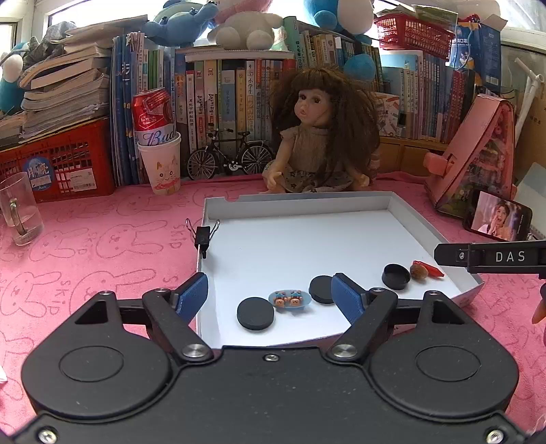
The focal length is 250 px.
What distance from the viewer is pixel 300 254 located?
0.302 m

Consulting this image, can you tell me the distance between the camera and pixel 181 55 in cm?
38.3

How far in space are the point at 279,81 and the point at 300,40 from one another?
4.94 inches

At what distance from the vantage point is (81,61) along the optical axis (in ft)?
0.943

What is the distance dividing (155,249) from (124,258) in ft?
0.139

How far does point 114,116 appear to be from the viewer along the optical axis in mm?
384

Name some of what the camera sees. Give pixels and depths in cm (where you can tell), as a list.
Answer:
- doll [324,137]: 40.6 cm
- black cap [396,277]: 25.8 cm
- shallow white box lid [300,201]: 37.0 cm
- glass mug [18,208]
- toy bicycle [229,157]: 48.8 cm
- red can [153,116]: 34.3 cm

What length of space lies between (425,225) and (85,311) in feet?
1.253

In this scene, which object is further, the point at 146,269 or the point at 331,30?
the point at 331,30

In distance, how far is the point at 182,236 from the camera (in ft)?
1.064

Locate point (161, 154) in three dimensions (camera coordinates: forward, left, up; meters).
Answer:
(0.377, 0.178, 0.099)

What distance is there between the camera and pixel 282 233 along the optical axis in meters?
0.337

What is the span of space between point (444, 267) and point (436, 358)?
293 millimetres

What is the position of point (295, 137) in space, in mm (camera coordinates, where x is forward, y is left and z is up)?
(421, -41, 133)

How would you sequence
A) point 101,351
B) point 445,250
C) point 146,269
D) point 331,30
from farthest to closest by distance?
point 331,30, point 146,269, point 445,250, point 101,351

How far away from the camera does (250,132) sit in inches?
19.50

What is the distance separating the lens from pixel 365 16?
0.436 m

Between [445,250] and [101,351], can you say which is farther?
[445,250]
